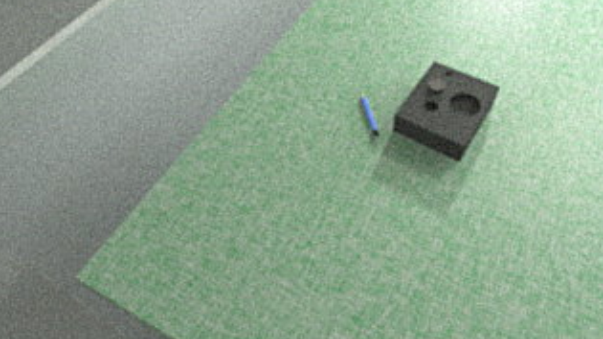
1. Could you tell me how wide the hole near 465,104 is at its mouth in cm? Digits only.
5
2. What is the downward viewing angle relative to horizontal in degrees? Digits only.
56
